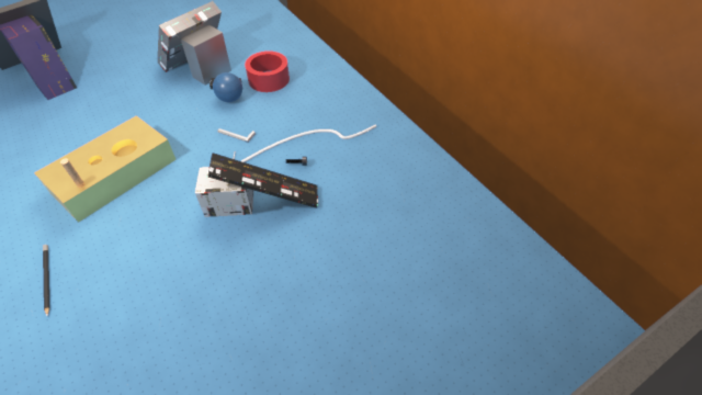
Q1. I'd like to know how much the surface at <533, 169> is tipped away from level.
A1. about 90°

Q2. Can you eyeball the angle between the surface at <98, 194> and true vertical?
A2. about 0°

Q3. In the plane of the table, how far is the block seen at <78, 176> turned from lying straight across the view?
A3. about 49°

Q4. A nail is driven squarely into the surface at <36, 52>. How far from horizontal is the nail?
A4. about 0°

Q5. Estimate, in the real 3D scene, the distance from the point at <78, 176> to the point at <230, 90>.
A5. about 36.3cm

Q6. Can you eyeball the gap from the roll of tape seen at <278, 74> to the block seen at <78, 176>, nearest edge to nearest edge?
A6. about 26.3cm

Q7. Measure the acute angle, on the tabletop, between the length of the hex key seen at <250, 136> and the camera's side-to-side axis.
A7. about 24°

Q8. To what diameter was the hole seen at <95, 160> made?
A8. about 2.5cm

